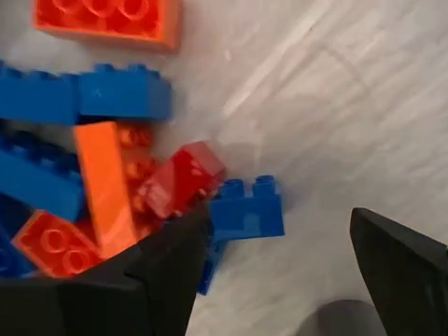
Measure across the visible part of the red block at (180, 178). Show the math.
True size ~ 2.3 cm
Opposite edges: (166, 162), (199, 199)
Size in the image = sqrt((199 - 166)**2 + (199 - 162)**2) = 50 px
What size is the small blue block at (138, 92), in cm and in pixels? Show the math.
True size ~ 4.3 cm
Opposite edges: (79, 92), (171, 92)
Size in the image = 171 - 79 = 92 px
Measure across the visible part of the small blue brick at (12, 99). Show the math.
True size ~ 2.4 cm
Opposite edges: (11, 118), (16, 70)
Size in the image = sqrt((16 - 11)**2 + (118 - 70)**2) = 48 px
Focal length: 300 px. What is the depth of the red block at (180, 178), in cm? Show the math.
Distance from the camera = focal length * true size / size in the image = 300 * 2.3 / 50 = 13.8 cm
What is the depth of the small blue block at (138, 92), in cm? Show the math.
Distance from the camera = focal length * true size / size in the image = 300 * 4.3 / 92 = 14.0 cm
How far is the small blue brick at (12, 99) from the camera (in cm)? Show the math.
Distance from the camera = focal length * true size / size in the image = 300 * 2.4 / 48 = 15.0 cm
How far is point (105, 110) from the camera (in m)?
0.134
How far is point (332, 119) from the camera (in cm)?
15.6
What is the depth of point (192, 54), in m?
0.160
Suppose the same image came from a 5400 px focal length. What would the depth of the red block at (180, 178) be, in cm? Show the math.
Distance from the camera = focal length * true size / size in the image = 5400 * 2.3 / 50 = 248.4 cm
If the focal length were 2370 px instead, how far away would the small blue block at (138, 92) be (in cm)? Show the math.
Distance from the camera = focal length * true size / size in the image = 2370 * 4.3 / 92 = 110.8 cm
